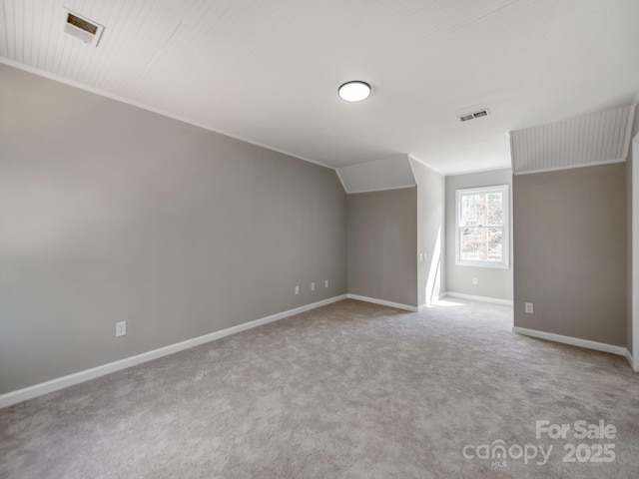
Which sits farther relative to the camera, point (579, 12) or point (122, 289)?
point (122, 289)

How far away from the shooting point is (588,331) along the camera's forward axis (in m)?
3.09

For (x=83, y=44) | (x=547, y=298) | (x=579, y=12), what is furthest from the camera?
(x=547, y=298)

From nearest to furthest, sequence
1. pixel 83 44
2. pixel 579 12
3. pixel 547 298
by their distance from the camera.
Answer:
pixel 579 12, pixel 83 44, pixel 547 298

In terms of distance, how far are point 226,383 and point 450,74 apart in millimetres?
3162

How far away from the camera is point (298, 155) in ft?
14.0

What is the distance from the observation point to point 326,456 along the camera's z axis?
1.59 metres

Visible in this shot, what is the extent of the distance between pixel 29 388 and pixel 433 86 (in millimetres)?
4086

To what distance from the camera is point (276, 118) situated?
2938 mm

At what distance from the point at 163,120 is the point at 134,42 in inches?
44.0

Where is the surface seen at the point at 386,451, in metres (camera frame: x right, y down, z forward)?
(0.41, 1.28, 1.62)

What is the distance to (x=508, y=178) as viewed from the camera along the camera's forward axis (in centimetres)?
487

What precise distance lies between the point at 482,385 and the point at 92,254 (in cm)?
363

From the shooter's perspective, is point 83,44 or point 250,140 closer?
point 83,44

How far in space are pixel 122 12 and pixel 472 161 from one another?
15.6ft

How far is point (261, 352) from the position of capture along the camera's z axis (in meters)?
2.97

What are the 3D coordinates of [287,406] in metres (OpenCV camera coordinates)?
(-0.25, 1.28, 2.06)

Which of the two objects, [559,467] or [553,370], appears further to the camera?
[553,370]

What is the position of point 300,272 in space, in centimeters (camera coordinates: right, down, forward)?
(-32, 55, 443)

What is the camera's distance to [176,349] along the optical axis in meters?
2.96

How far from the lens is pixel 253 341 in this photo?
3256mm

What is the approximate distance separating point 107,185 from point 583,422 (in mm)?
4240

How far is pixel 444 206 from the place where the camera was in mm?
5523
